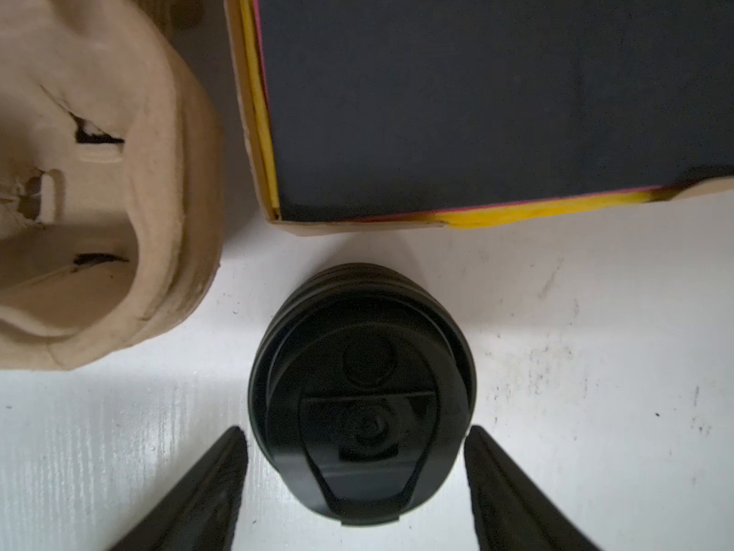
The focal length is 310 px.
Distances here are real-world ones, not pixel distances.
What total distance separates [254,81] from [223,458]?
107 mm

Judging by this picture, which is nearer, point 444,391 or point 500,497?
point 500,497

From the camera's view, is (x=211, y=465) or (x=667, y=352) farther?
(x=667, y=352)

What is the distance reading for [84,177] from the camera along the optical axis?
0.113 metres

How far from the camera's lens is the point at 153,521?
61 millimetres

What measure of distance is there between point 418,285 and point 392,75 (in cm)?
8.9

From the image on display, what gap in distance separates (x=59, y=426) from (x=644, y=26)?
0.974 feet

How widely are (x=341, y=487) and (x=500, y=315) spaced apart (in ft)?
0.364

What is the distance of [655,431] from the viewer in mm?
179

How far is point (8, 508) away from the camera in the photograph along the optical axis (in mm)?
146

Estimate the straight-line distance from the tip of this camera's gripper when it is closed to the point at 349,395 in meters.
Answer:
0.014

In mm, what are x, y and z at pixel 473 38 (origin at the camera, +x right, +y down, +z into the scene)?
(37, -77, 109)

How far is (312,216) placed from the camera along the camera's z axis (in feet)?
0.341

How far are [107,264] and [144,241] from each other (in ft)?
0.152

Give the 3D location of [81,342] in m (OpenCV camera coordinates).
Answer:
(-0.076, 0.017, 0.078)

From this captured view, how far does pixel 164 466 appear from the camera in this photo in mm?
153

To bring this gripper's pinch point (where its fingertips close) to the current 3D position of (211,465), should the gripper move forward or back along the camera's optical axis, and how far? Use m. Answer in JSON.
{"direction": "back", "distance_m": 0.019}

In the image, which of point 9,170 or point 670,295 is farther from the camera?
point 670,295

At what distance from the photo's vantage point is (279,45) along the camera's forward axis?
10.3 cm

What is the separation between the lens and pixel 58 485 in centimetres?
14.8

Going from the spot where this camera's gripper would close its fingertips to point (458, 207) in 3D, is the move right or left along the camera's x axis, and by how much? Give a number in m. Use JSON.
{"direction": "right", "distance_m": 0.037}

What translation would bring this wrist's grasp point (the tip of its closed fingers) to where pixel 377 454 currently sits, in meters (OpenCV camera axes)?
(0.009, 0.008, 0.011)

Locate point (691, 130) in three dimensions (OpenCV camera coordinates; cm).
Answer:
(11.4, -4.8, 11.5)

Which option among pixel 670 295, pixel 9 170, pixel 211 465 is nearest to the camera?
pixel 211 465

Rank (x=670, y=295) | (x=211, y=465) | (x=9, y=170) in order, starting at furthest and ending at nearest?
(x=670, y=295), (x=9, y=170), (x=211, y=465)

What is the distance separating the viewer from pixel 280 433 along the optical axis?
0.330ft
